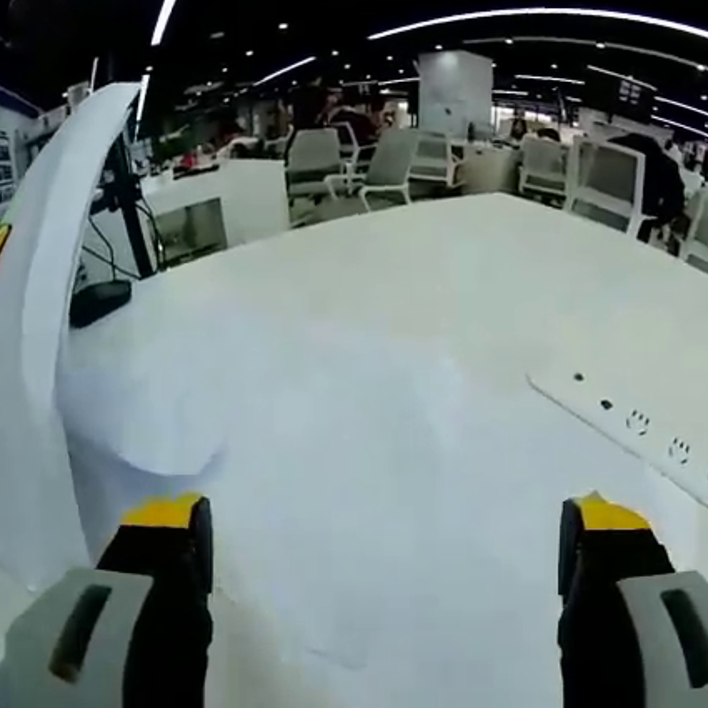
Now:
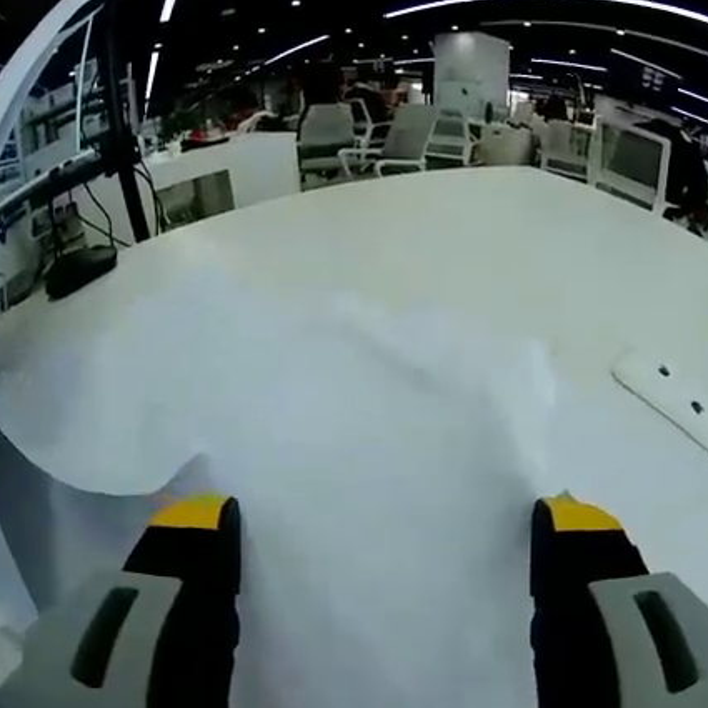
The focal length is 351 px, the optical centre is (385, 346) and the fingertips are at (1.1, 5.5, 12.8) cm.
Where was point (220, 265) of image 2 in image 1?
[223, 300]
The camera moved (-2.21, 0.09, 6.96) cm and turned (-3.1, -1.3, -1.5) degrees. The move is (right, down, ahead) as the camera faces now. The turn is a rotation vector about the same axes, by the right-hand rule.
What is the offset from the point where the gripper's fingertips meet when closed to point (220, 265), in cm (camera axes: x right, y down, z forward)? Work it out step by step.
Match in image 1: (223, 300)
Lens distortion: too large to triangulate
Estimated depth ≈ 28.7 cm
Right of the camera ≈ -14.9 cm
Down from the camera ≈ -7.3 cm
From the fingertips = (right, down, depth) − fingertips = (-14.9, -7.3, 28.7) − (1.1, 5.5, 12.8) = (-16.0, -12.8, 15.9) cm
Between the fingers? no
